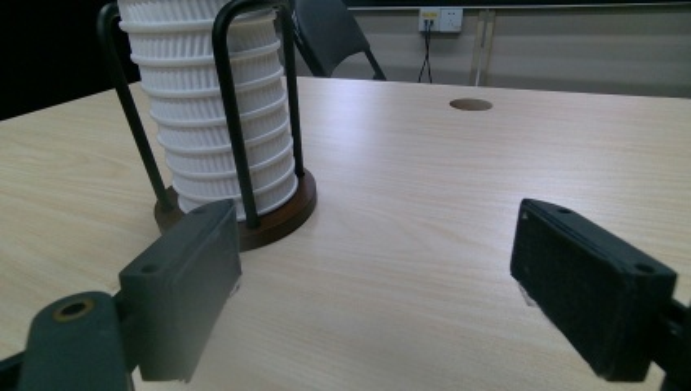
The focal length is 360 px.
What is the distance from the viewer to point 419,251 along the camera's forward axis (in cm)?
19.9

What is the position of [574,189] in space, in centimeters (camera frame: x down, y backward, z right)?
(-0.3, -24.8, 16.2)

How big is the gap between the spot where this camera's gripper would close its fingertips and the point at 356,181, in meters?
0.161

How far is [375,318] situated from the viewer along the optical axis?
0.162 m

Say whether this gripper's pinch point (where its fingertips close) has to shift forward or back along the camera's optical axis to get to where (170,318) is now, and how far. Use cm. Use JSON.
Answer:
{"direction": "back", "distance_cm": 4.7}

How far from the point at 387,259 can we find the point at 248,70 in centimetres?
12.3

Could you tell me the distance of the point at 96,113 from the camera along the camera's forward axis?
0.462m

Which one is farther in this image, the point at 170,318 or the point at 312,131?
the point at 312,131

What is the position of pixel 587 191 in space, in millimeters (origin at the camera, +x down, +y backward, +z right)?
(-2, -246, 169)

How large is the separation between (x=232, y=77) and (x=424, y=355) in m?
0.148

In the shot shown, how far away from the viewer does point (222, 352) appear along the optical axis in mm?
150

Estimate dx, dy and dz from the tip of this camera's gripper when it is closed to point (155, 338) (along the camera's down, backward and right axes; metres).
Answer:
(0.020, 0.046, -0.044)

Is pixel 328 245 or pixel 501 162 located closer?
pixel 328 245

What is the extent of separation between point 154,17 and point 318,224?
139 mm

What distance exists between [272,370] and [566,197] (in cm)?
21.6

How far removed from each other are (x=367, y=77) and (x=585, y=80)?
0.899m

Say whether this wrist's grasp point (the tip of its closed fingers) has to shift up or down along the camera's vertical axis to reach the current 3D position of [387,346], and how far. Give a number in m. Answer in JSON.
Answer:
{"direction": "down", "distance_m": 0.058}

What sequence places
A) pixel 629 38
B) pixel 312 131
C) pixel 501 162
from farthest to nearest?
pixel 629 38
pixel 312 131
pixel 501 162

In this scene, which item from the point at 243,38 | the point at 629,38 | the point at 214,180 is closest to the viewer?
the point at 243,38

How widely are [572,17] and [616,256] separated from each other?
162.4cm

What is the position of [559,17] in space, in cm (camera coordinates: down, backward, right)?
(-66.9, -132.2, 80.9)

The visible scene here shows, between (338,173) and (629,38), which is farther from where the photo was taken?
(629,38)

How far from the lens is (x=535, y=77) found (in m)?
1.441

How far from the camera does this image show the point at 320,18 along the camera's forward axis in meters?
0.907

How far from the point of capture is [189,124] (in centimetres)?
17.8

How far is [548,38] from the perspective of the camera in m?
1.364

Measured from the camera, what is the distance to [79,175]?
0.996ft
